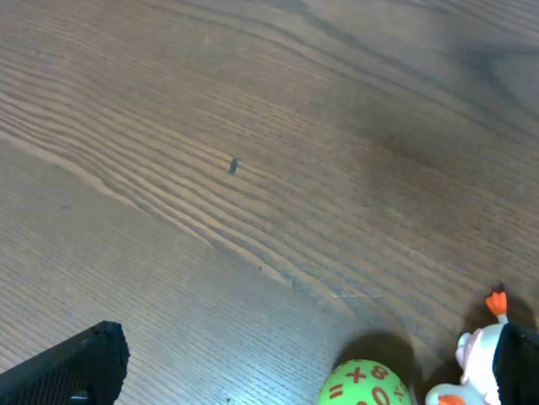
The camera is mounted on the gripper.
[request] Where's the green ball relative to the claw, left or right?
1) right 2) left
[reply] 1
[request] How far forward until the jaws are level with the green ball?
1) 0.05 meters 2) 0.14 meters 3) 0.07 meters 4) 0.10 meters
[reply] 4
